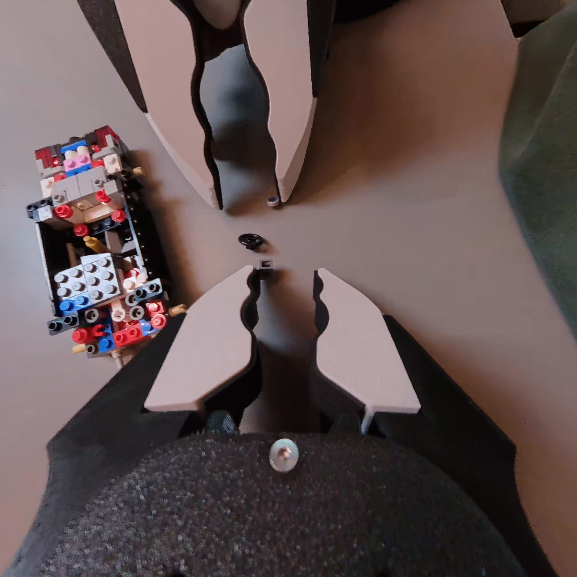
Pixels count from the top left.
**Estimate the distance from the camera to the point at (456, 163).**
Along the camera's viewing axis, the point at (456, 163) is 15.8 cm out.

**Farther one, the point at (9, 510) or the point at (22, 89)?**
As for the point at (9, 510) and the point at (22, 89), the farther away is the point at (22, 89).

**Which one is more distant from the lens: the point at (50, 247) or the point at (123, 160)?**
Between the point at (123, 160) and the point at (50, 247), the one that lies farther from the camera is the point at (123, 160).

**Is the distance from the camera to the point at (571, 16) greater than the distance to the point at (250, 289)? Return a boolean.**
true

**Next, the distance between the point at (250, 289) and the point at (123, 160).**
distance from the point at (250, 289) to the point at (123, 160) is roughly 13.3 cm

